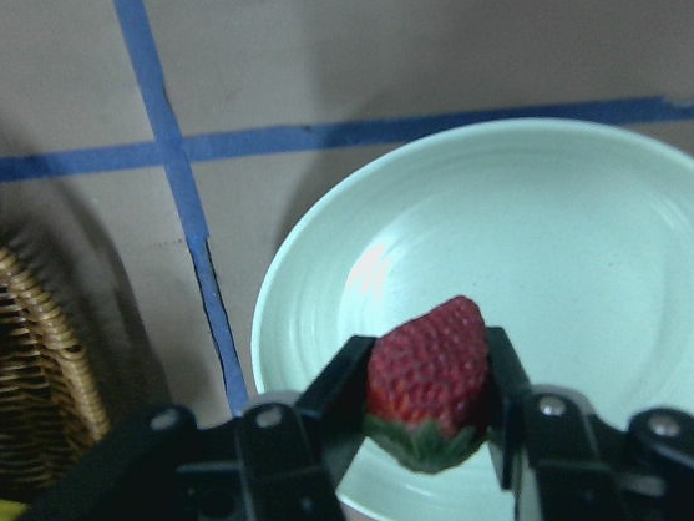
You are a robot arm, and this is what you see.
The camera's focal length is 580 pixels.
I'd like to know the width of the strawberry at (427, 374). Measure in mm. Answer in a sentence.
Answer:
The strawberry at (427, 374) is approximately 27 millimetres in width.
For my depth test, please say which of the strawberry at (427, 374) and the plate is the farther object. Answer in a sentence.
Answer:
As for the strawberry at (427, 374) and the plate, the farther away is the plate.
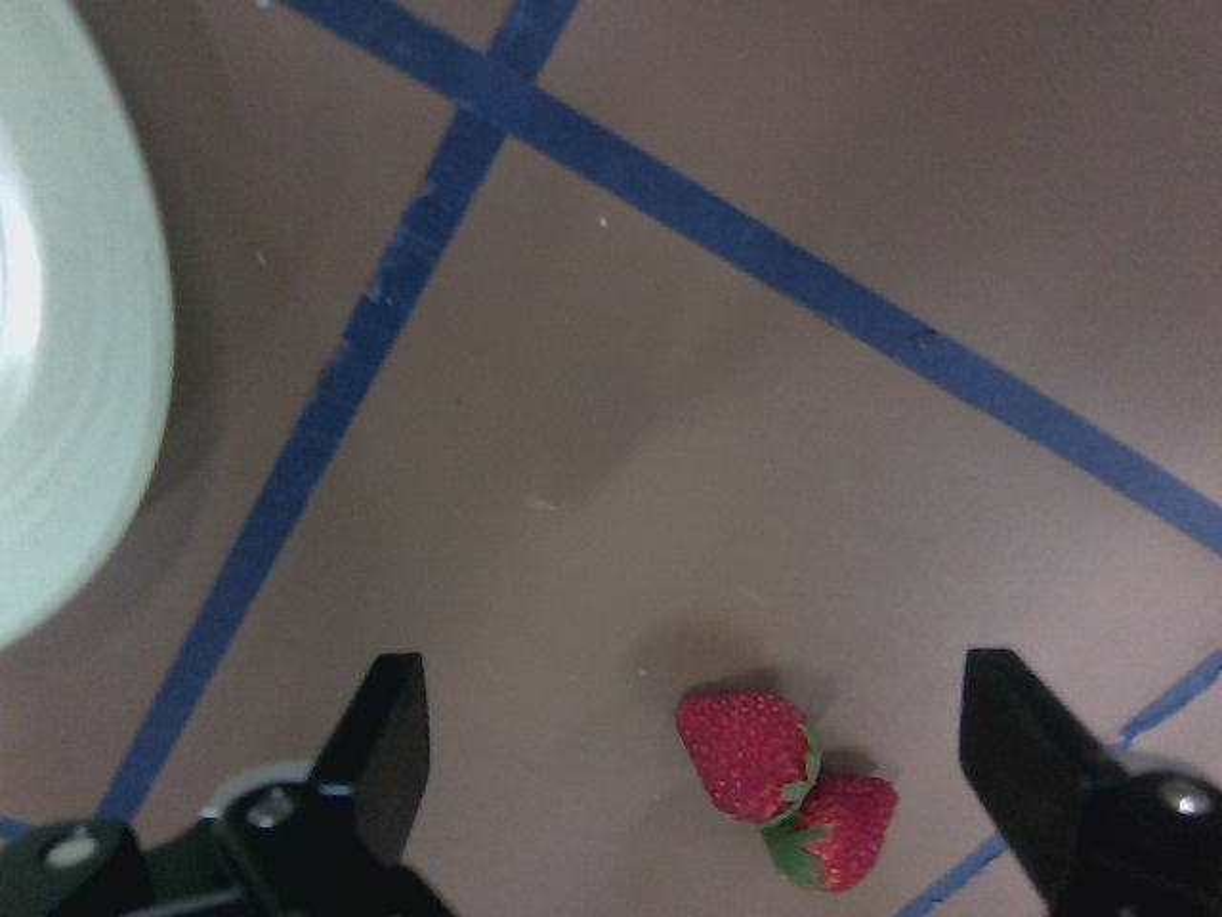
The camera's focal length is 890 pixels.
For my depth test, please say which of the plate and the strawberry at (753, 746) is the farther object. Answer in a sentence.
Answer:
As for the plate and the strawberry at (753, 746), the farther away is the strawberry.
